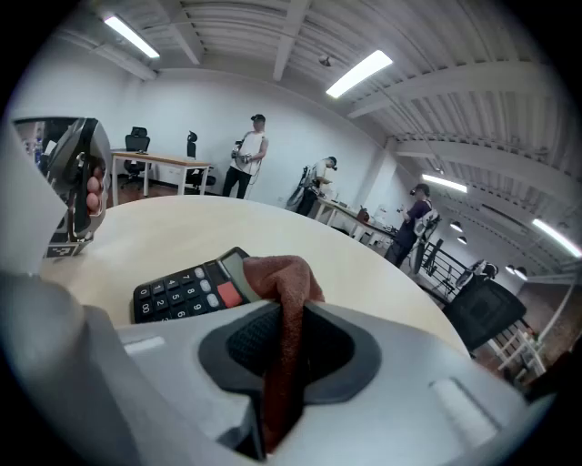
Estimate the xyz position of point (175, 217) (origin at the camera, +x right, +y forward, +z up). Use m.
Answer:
(-0.269, 0.258, 0.035)

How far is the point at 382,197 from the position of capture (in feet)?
11.06

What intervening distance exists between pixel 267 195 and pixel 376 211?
10.026 feet

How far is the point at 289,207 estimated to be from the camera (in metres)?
3.08

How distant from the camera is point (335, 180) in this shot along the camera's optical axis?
3145 mm

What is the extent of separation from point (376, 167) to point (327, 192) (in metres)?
1.58

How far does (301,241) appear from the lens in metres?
0.41

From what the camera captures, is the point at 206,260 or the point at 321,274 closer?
the point at 206,260

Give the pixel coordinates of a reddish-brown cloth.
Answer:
(285, 287)

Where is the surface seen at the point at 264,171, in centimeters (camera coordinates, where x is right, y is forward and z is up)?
(-60.4, 276.2, 132.3)

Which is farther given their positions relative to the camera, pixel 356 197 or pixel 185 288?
pixel 356 197

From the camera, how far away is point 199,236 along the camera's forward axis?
242 mm

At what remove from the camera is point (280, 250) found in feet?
1.03

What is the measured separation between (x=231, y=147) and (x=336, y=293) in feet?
10.49

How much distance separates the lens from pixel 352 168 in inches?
121.44

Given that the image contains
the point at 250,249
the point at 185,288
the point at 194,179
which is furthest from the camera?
the point at 194,179

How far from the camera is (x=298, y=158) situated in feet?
9.12

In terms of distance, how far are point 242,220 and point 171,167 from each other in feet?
11.89
